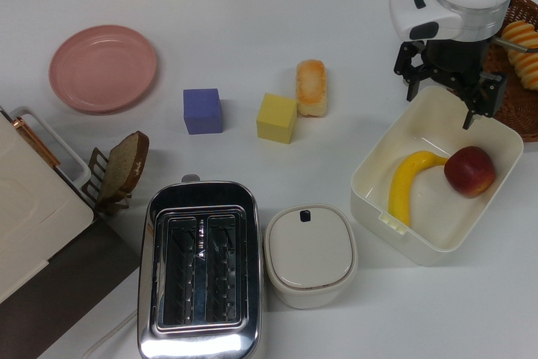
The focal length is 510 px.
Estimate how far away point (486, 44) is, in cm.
60.8
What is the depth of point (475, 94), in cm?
67.9
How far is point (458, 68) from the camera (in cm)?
62.3
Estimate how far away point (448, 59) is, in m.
0.617
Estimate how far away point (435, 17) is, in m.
0.558
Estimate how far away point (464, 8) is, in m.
0.545
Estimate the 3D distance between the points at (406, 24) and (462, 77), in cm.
13.5
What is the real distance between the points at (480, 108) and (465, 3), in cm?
18.1
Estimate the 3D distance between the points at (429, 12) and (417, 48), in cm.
12.1
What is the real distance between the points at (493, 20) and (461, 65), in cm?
7.2
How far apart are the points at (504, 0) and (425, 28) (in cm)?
8.5
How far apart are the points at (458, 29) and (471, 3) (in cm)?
3.5
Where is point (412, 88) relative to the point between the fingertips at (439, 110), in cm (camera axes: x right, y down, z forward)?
-4.1, -3.0, -1.2
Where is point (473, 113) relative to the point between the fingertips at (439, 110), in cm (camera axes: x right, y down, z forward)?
3.5, 1.1, -4.7
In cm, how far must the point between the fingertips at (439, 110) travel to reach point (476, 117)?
6.4
